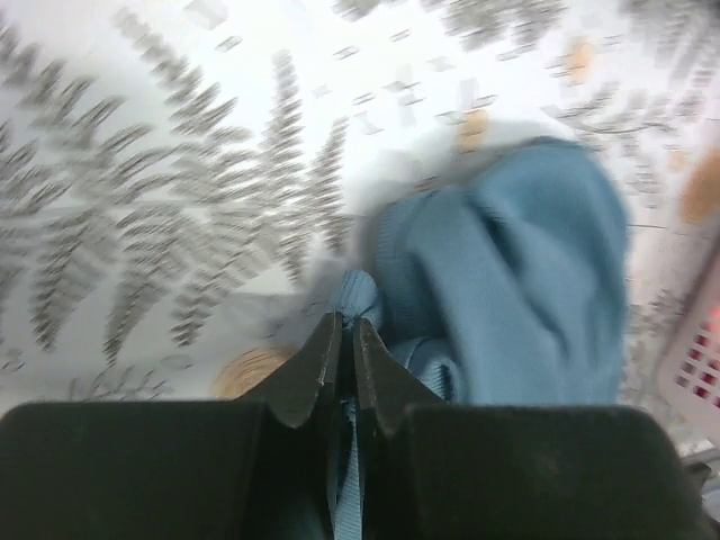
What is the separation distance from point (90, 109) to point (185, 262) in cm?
5.0

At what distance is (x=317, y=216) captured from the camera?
15.8 centimetres

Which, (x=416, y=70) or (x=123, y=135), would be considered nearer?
(x=123, y=135)

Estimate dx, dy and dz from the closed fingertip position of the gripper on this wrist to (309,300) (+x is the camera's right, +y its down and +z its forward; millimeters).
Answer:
(-14, -8, 19)

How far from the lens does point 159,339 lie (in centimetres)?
14.6

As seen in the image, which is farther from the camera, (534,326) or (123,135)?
(534,326)

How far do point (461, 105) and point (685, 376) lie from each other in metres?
0.265

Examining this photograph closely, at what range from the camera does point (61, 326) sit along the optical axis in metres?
0.131

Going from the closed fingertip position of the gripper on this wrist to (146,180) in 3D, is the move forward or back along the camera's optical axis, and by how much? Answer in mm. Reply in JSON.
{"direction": "back", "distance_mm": 21}

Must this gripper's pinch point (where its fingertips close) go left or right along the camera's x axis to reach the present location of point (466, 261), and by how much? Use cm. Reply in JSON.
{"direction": "right", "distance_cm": 3.9}

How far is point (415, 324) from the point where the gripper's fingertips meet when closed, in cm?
2.4

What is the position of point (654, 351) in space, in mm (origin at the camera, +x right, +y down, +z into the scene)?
(219, 56, 315)

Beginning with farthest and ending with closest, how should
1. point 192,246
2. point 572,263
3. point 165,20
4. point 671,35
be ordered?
point 671,35 > point 572,263 > point 192,246 > point 165,20

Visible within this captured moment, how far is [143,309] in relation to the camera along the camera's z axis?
5.54 inches

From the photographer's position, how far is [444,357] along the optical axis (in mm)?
139

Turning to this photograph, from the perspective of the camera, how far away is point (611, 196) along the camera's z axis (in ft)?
0.586

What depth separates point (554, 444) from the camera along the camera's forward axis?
0.105ft

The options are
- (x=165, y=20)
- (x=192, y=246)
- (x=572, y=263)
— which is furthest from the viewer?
(x=572, y=263)

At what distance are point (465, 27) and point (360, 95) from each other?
1.93 inches

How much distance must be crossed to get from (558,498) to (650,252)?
0.295m

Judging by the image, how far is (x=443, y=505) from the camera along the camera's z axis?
0.032 metres

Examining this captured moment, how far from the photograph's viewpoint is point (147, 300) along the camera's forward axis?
14.0 cm

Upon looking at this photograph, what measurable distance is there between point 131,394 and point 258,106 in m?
0.104

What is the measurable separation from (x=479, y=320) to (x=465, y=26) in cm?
10.6

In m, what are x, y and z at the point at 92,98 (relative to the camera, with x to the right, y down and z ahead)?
(-0.069, -0.047, 0.116)

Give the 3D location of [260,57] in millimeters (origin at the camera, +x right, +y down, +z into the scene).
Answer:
(-27, -65, 132)
